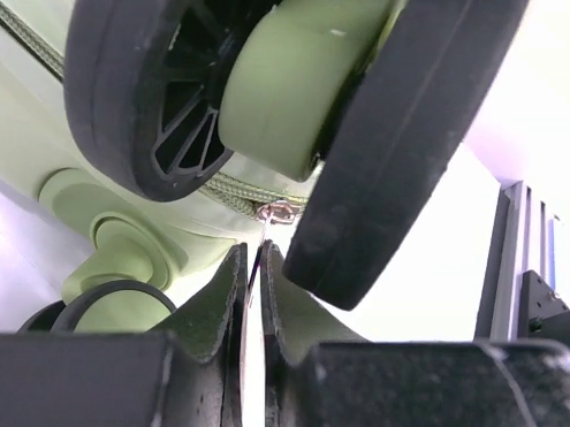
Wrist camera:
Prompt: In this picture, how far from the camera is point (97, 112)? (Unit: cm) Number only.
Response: 6.1

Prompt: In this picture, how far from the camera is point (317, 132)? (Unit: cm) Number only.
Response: 6.9

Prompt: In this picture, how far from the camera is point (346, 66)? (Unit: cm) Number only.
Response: 6.6

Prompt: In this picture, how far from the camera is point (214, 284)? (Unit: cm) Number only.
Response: 10.8

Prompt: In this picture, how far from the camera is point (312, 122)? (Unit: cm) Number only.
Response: 6.8

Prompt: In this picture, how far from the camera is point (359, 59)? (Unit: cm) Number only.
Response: 6.7

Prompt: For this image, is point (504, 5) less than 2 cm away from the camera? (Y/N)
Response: N.

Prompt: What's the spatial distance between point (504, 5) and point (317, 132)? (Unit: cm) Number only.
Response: 2.9

